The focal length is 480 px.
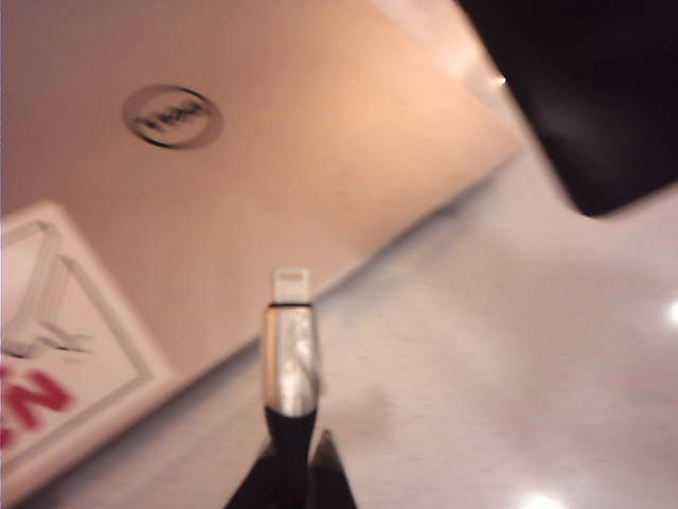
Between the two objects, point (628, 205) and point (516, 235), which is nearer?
point (628, 205)

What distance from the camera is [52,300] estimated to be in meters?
0.175

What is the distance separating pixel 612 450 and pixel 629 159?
0.148m

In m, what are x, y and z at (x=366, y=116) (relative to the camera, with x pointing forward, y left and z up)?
(0.264, -0.010, 0.077)

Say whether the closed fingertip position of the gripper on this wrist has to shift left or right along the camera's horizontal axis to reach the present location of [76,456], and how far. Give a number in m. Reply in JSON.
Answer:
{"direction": "left", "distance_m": 0.077}

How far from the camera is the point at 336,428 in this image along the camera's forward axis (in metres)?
0.200

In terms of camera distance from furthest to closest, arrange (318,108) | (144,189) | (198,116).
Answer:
(318,108), (198,116), (144,189)

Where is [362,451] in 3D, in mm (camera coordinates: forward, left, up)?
(198, -6, -80)

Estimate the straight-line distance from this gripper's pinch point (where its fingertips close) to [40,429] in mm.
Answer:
109

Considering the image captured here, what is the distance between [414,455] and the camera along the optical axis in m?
0.203

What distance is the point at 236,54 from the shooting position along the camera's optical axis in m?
0.261

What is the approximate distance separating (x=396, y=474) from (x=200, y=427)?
81mm

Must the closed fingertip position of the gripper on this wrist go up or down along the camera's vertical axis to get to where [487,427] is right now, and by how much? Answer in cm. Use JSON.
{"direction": "down", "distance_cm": 4.0}

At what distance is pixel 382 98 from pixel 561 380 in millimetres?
178

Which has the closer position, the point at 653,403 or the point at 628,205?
the point at 628,205

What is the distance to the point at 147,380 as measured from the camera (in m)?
0.170

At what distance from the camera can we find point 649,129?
0.502ft

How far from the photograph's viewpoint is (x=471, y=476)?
0.673ft

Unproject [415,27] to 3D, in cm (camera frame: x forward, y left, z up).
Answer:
(35.4, -5.0, 16.7)

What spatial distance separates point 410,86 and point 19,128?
200mm

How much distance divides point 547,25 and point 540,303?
151 mm

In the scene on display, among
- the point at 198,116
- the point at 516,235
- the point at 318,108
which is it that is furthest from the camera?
the point at 516,235

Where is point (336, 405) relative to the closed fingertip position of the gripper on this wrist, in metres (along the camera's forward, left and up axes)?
(0.110, -0.004, -0.026)

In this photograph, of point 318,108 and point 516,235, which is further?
point 516,235

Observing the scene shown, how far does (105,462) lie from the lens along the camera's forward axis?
0.172 metres

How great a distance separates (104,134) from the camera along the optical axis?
21.5 centimetres

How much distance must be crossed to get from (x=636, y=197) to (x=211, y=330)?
156 millimetres
